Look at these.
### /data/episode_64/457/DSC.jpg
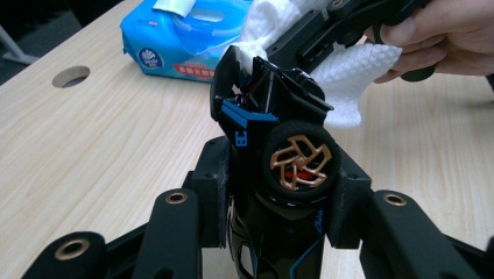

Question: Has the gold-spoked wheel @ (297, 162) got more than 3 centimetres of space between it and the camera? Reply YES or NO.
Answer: YES.

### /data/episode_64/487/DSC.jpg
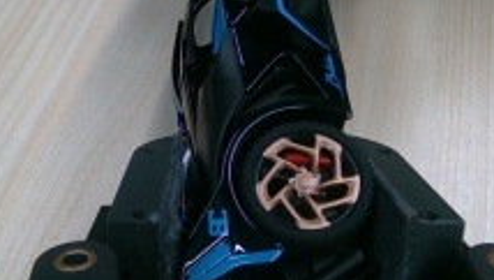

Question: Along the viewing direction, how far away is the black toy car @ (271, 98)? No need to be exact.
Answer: ~8 centimetres.

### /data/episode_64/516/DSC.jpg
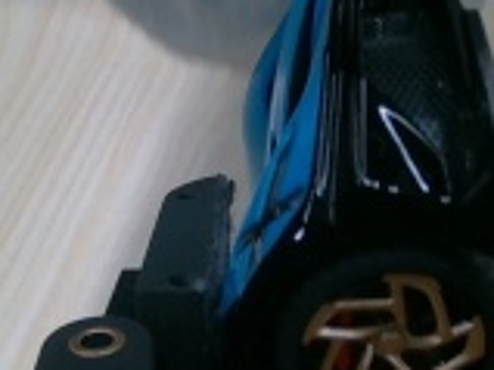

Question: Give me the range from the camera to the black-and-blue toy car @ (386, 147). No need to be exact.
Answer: ~7 centimetres.

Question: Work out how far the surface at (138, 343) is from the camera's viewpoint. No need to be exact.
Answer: ~7 centimetres.

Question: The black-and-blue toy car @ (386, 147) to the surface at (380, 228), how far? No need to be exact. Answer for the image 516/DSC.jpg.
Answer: ~1 centimetre.

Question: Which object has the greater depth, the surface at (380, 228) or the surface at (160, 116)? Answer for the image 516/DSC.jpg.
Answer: The surface at (160, 116).

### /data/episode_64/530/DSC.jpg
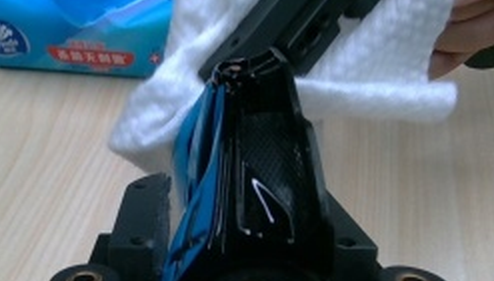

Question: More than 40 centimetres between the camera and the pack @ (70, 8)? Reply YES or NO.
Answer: NO.

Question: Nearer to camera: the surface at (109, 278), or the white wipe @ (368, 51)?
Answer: The surface at (109, 278).

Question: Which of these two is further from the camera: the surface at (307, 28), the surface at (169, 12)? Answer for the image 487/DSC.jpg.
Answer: The surface at (169, 12).

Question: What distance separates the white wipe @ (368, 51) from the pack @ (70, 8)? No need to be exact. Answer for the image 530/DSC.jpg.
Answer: ~19 centimetres.

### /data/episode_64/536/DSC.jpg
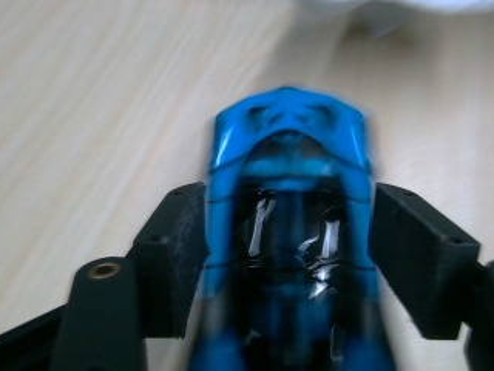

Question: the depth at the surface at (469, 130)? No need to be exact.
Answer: ~16 centimetres.

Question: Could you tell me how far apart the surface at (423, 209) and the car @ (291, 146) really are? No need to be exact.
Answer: ~7 centimetres.

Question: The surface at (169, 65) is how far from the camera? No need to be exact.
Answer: ~19 centimetres.

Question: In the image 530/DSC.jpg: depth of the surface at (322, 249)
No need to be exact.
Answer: ~7 centimetres.

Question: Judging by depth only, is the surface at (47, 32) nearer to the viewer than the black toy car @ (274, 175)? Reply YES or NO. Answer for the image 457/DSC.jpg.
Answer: NO.

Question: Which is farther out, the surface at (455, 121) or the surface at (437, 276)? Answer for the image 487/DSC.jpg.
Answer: The surface at (455, 121).

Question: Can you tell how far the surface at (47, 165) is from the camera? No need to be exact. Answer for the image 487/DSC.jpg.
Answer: ~16 centimetres.

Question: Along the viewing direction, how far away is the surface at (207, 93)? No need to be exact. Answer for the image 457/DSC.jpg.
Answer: ~31 centimetres.

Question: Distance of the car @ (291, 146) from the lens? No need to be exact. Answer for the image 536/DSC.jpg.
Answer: ~13 centimetres.

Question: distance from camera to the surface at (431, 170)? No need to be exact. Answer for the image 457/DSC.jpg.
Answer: ~22 centimetres.

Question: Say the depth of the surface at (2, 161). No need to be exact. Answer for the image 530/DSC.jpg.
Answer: ~25 centimetres.

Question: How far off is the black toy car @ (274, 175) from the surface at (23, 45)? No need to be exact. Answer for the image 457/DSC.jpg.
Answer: ~247 centimetres.

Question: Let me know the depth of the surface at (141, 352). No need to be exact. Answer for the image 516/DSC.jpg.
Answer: ~7 centimetres.

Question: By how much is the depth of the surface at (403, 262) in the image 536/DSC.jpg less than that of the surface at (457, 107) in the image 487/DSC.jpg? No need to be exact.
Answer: 9 centimetres.

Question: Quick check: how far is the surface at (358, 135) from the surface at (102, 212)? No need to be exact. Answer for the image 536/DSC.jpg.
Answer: ~12 centimetres.

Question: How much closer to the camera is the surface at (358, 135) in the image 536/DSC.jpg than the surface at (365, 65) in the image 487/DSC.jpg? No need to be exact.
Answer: 4 centimetres.

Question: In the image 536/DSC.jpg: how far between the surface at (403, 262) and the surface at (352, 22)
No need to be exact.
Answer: ~17 centimetres.

